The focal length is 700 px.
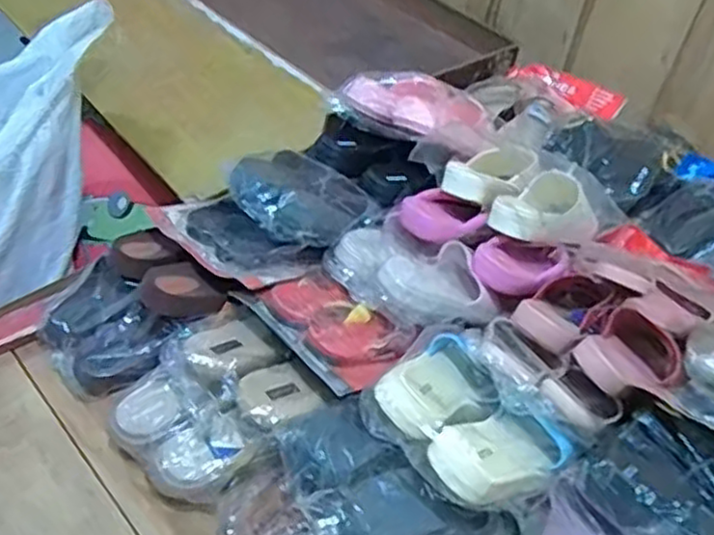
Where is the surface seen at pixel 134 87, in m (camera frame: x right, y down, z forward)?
(-0.462, -0.373, 1.413)

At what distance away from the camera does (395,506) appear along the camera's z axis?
2.215ft

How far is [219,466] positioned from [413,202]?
0.47m

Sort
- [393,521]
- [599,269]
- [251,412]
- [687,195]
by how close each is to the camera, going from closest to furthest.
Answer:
[393,521], [251,412], [599,269], [687,195]

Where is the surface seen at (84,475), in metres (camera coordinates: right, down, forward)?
(-0.299, 0.228, 0.732)

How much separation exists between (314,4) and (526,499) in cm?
123.3

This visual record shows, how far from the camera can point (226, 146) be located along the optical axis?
131.7 centimetres

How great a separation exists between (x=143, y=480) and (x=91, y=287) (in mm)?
267

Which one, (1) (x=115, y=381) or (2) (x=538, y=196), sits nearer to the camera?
(1) (x=115, y=381)

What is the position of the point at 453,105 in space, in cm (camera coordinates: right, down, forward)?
(14.7, -25.6, 114.9)

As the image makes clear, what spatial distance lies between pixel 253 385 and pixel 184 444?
9.9 cm

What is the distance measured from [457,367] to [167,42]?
1.03 m

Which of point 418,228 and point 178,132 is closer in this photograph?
point 418,228

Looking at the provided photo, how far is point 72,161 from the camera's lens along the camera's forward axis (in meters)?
1.18

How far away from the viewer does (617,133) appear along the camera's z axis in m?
1.20

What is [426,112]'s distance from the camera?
42.51 inches

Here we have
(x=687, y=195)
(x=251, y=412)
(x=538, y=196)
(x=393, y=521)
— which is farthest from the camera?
(x=687, y=195)

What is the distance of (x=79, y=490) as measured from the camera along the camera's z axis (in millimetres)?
720

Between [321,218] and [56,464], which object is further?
[321,218]

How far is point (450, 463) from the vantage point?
2.351 feet

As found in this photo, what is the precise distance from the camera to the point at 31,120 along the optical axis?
103.3cm

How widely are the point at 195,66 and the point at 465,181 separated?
0.72 metres

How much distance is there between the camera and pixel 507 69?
151.7 cm
